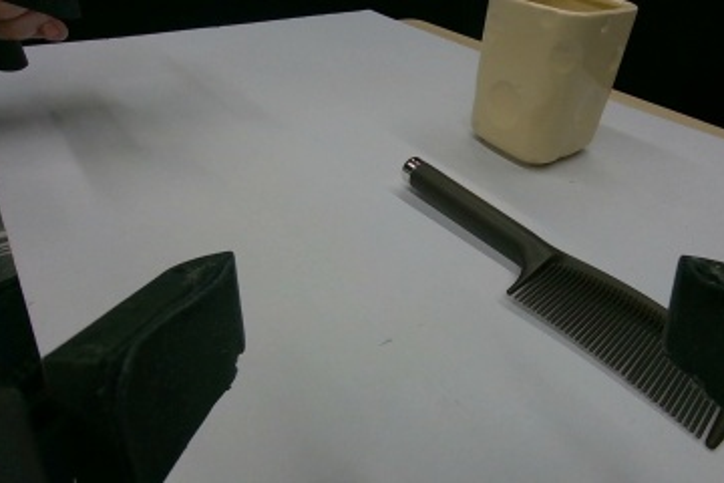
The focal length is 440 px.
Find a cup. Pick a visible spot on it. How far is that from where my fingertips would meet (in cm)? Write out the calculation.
Where the fingertips would meet: pixel (450, 266), depth ~ 11.2 cm
Cup: pixel (554, 41), depth ~ 27.1 cm
Forward = object depth - fingertip depth = 27.1 - 11.2 = 15.9 cm
Right of the fingertips ~ 7.8 cm
Down from the fingertips ~ -13.1 cm
Distance = sqrt(forward**2 + right**2 + down**2) = sqrt(15.9**2 + 7.8**2 + (-13.1)**2) = 22.0 cm
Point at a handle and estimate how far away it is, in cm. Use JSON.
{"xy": [471, 212], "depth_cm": 25.9}
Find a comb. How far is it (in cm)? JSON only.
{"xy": [598, 310], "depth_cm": 21.3}
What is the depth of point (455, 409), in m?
0.178
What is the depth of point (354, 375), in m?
0.187
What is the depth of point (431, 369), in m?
0.191
